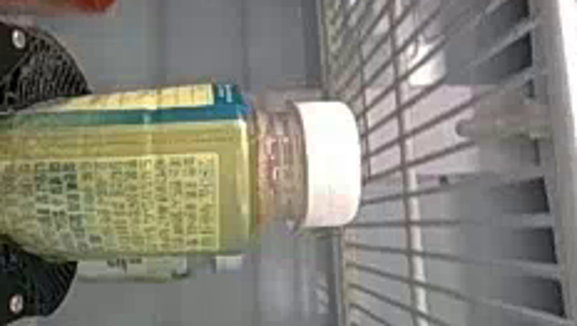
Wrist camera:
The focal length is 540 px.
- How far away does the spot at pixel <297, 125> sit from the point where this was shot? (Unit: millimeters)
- roughly 166 millimeters
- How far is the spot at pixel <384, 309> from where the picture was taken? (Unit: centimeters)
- roughly 49 centimeters
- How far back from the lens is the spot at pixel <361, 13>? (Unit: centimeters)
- roughly 45 centimeters
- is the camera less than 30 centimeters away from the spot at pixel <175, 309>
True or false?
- false
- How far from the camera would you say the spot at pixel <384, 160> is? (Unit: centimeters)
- roughly 49 centimeters
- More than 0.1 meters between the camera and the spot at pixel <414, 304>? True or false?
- true
